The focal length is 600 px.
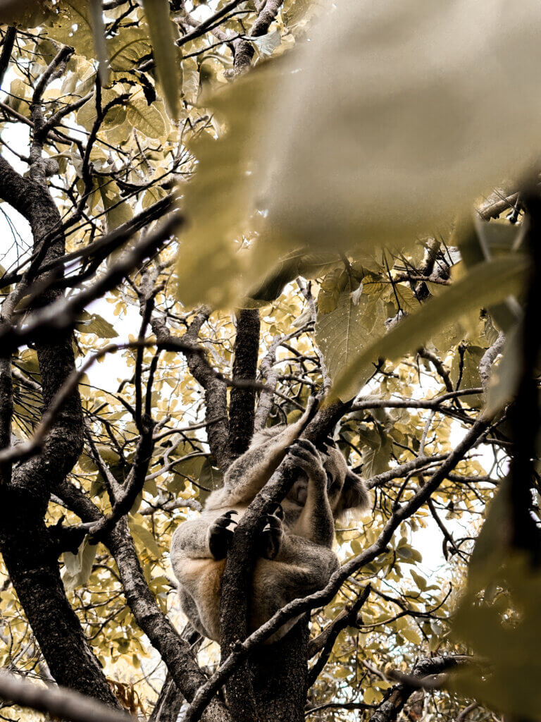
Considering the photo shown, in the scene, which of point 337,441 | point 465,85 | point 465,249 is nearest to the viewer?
point 465,85

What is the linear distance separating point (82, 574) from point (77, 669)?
1066 millimetres

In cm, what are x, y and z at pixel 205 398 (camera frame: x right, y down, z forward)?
(-47, 27, 432)

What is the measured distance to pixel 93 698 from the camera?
7.29ft

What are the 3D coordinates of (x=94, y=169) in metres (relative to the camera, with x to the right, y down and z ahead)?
(-0.92, -1.00, 3.14)

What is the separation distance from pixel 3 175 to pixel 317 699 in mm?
4709

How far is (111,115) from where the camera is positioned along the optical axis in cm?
246

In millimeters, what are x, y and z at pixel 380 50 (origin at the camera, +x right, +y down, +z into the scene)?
(39, -111, 215)

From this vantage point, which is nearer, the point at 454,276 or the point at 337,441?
the point at 454,276

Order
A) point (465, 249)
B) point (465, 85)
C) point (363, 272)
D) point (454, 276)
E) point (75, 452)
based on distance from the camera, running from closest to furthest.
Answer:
point (465, 85) → point (465, 249) → point (454, 276) → point (363, 272) → point (75, 452)

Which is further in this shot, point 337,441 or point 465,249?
point 337,441

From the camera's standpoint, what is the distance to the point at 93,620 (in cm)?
609

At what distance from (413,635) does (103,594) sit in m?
2.92

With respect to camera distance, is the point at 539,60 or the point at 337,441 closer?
the point at 539,60

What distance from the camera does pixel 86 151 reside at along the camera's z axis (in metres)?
2.33

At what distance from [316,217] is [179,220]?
3.1 inches

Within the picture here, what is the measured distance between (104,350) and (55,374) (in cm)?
249

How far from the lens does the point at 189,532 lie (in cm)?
348

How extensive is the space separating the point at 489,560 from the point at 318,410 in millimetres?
2475

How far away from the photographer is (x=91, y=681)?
2275 millimetres

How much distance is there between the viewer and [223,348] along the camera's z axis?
21.2ft

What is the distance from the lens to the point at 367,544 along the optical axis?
5238 millimetres

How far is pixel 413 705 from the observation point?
16.6 feet
